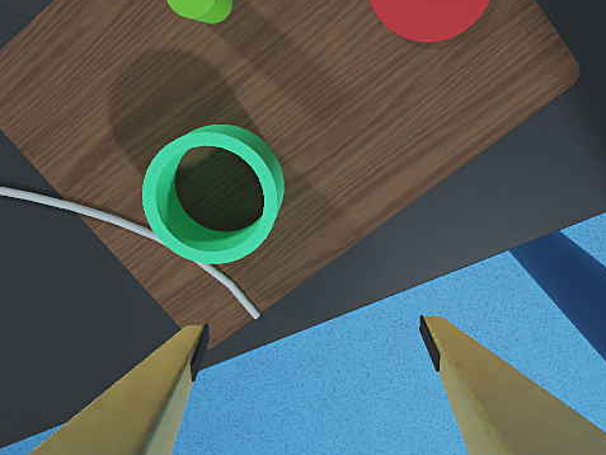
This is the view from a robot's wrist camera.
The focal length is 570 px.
(1) am i right that the spot at pixel (323,365) is further from camera than the spot at pixel (571,22)
(Y/N)
Solution: Y
(2) At what distance from the camera does the spot at pixel (393,144) appear in cm?
Solution: 42.6 centimetres
(3) Given the spot at pixel (93,137) and the spot at pixel (587,367), return the one farther from the camera.
Solution: the spot at pixel (587,367)
(4) Quick one: depth of the spot at pixel (128,57) in cm?
Solution: 42.0 centimetres
